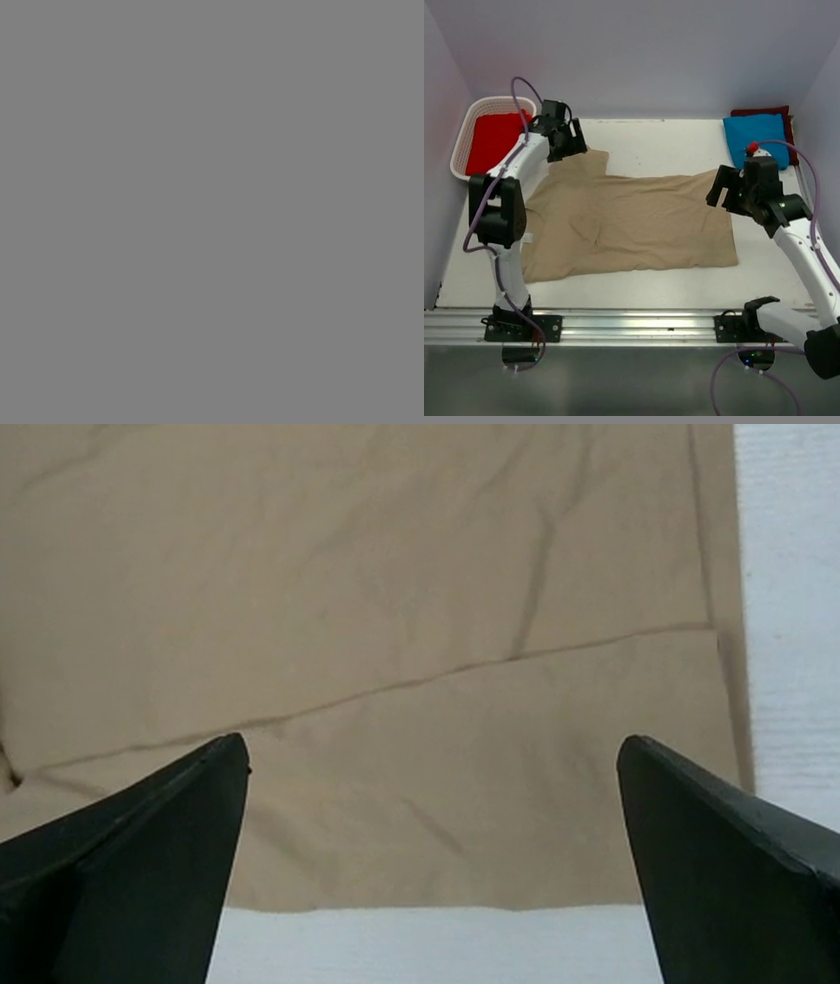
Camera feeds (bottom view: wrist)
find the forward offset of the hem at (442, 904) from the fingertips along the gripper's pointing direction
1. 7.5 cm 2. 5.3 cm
2
